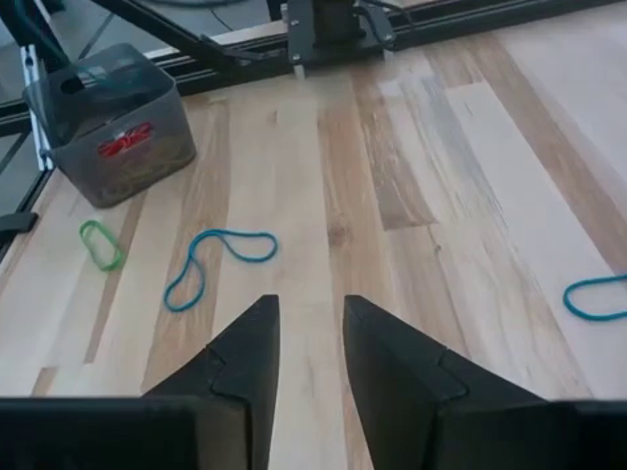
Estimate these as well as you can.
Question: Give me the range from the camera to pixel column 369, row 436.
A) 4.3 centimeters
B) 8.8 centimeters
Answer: B

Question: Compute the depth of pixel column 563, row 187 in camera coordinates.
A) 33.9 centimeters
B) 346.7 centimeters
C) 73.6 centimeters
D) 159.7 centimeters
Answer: A

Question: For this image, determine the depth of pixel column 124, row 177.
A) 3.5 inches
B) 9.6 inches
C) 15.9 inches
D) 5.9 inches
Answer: C

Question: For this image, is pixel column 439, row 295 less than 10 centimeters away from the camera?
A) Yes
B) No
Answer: B

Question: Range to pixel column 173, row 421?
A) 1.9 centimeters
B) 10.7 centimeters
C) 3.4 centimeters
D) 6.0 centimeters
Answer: C

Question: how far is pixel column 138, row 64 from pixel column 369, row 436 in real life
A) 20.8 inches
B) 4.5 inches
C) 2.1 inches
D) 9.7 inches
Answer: A

